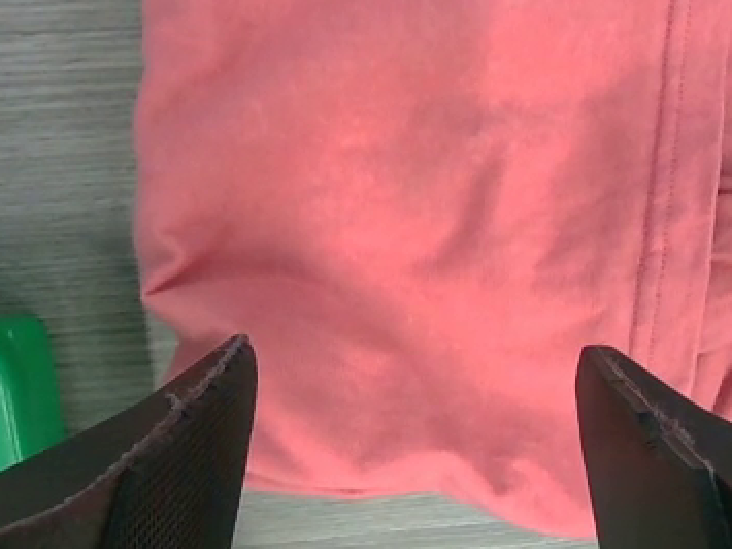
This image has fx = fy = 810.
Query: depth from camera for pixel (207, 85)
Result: 0.245 m
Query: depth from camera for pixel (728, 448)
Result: 0.091 m
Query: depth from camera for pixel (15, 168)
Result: 0.265 m
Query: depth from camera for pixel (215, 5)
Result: 0.242 m
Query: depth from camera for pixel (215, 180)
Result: 0.244 m
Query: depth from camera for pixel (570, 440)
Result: 0.256 m
